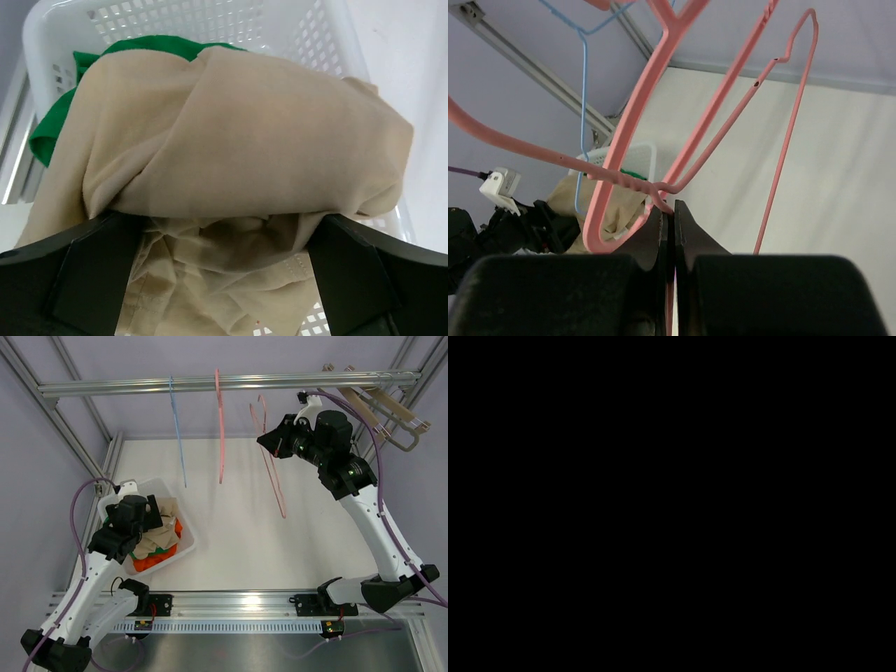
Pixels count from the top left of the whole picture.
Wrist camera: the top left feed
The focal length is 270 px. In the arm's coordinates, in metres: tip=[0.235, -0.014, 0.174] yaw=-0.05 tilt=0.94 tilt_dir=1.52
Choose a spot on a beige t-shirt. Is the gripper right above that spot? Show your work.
Beige t-shirt: pixel (252, 140)
Where the gripper would land: (221, 206)
Error right in the image ≈ 0.012 m
Error up in the image ≈ 0.028 m
Image right, in the arm's axes = (cos(yaw), sin(yaw)) = (cos(-0.05), sin(-0.05)) = (0.999, -0.050)
Image up, in the arm's axes = (-sin(yaw), cos(yaw)) = (0.050, 0.999)
Move = error right × image right + error up × image up = 0.012 × (0.999, -0.050) + 0.028 × (0.050, 0.999) = (0.013, 0.027) m
Target = tip + move = (0.235, -0.014) + (0.013, 0.027) = (0.248, 0.013) m
Distance to move = √(0.013² + 0.027²) = 0.030 m
Lined up (within 0.02 m)? 0.030 ≥ 0.02, so no
